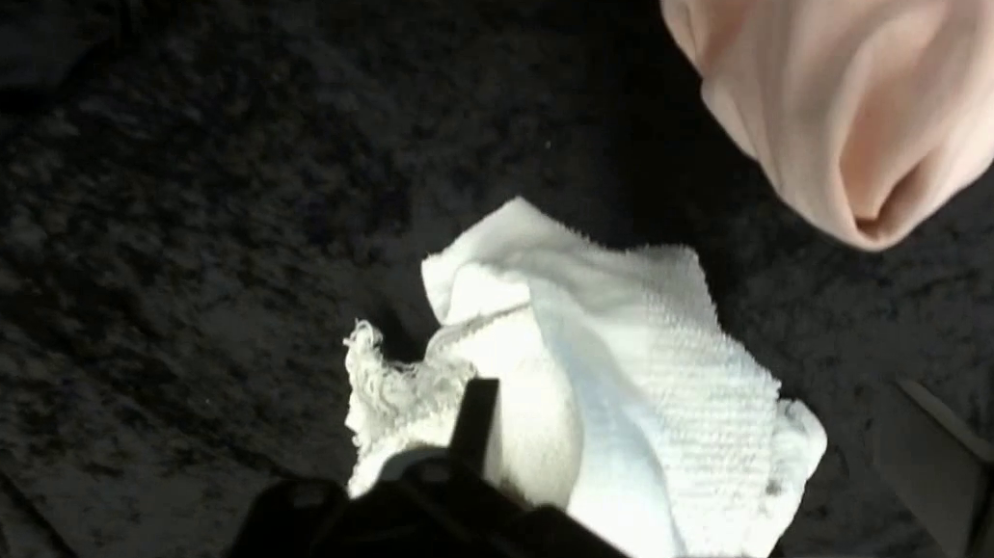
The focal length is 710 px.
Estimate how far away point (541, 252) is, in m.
0.324
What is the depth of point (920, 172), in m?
0.239
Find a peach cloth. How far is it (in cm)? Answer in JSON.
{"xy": [867, 55], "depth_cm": 23.7}
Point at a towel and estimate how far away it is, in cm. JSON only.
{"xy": [588, 342], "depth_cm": 29.0}
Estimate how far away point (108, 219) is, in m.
0.353
